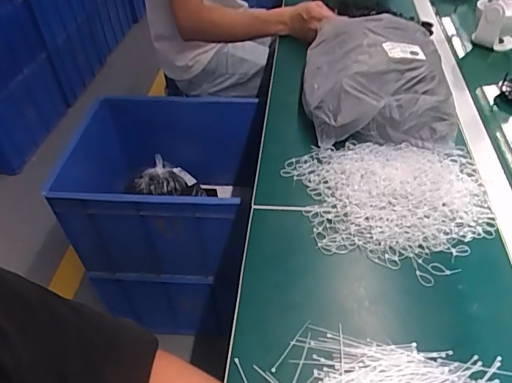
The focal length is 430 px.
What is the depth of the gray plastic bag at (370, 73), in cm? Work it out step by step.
Edge pixels: (301, 94), (452, 95)
Actual size ≈ 28.0 cm
Size in the image = √((452 − 301)² + (95 − 94)²) = 151 px
Distance = focal length × actual size / size in the image = 430 × 28.0 / 151 = 79.7 cm
